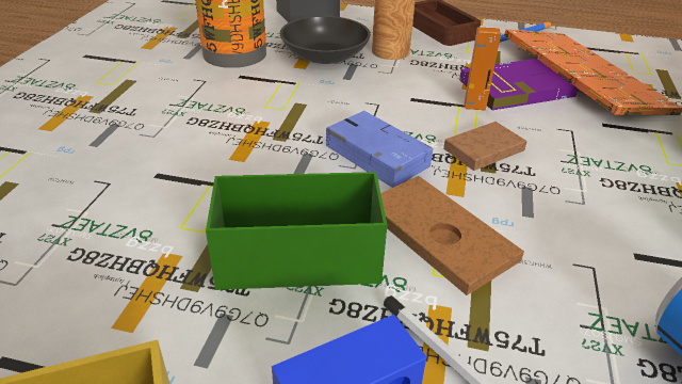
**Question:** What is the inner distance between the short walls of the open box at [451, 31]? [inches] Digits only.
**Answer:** 2.9

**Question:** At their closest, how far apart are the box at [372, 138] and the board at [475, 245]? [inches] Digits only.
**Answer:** 0.3

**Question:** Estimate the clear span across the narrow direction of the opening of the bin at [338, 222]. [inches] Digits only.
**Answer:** 1.8

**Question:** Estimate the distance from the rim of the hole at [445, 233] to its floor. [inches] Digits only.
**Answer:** 0.2

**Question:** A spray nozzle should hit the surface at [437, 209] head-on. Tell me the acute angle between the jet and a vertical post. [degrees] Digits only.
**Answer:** 0

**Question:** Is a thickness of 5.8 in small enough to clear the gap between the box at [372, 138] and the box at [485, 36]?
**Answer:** No

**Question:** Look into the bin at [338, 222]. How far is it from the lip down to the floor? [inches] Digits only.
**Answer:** 1.8

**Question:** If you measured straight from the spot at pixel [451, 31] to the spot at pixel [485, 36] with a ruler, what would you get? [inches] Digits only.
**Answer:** 6.0

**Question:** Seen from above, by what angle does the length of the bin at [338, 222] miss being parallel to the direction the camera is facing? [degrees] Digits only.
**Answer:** 85

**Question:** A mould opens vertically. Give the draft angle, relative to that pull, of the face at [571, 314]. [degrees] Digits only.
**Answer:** 90

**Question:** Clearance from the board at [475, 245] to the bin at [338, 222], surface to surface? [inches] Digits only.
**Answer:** 0.3

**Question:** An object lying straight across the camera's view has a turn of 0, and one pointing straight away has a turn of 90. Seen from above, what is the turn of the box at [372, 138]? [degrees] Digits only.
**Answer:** 47

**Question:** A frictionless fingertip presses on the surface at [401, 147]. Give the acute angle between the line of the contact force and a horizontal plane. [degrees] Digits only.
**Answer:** 90

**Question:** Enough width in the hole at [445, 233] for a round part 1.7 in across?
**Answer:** No

